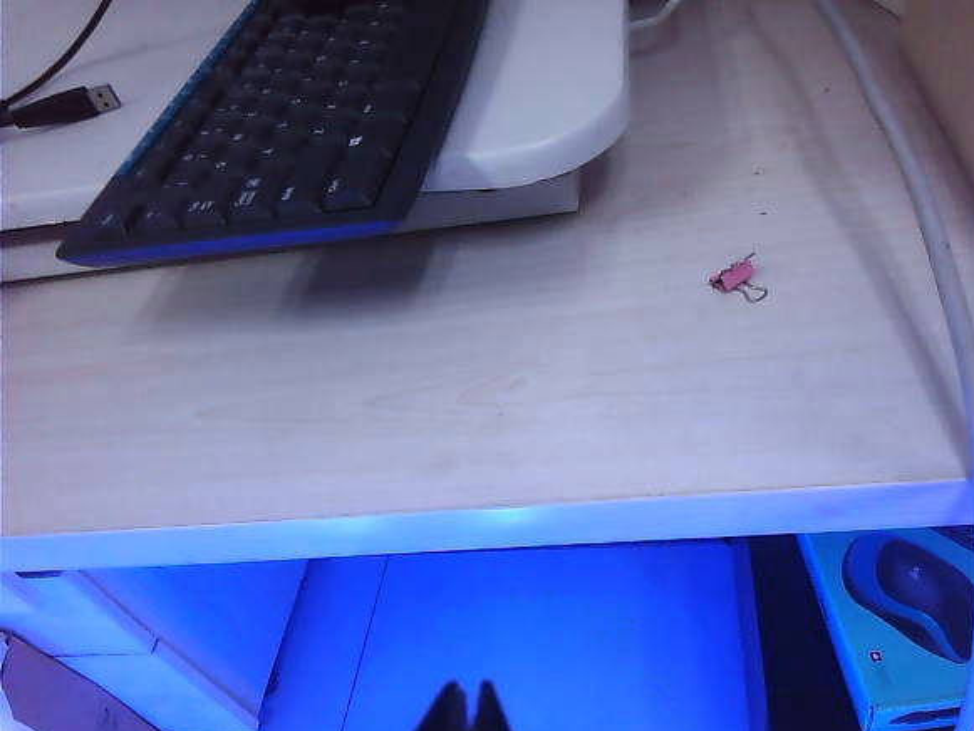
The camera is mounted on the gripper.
Q1. If the pink binder clip at [733, 275] were exchanged with the free silver-tipped USB plug at [76, 103], would the pink binder clip at [733, 275] have to travel rightward in the camera's view?
A1. no

Q2. Which word wrongly describes where the pink binder clip at [733, 275] is relative to the free silver-tipped USB plug at [76, 103], left or right?
A2. left

Q3. If you covered the half of the photo that does show the part of the black-and-blue keyboard at [269, 134], which half would stay visible, left or right?
A3. right

